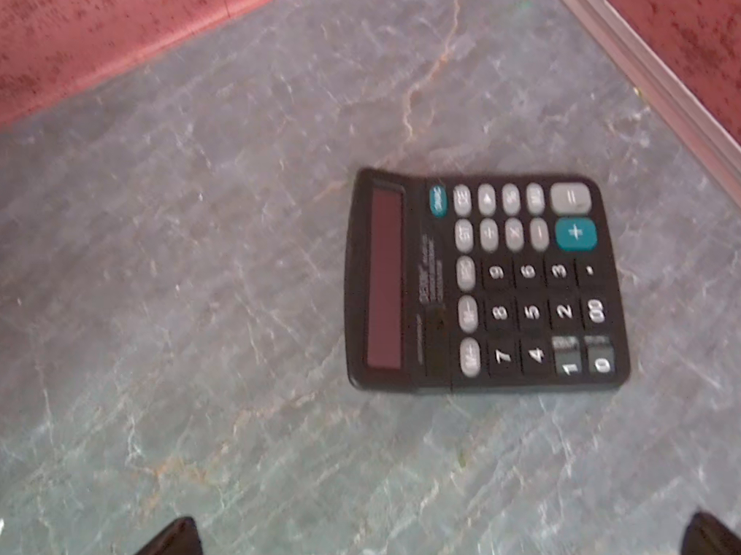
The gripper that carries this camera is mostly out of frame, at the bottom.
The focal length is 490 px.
For the fingertips to be even with the black calculator seen at (486, 280), the arm must advance 172 millimetres.
The left/right displacement of the black calculator seen at (486, 280) relative to the tool tip is 26 millimetres to the right.
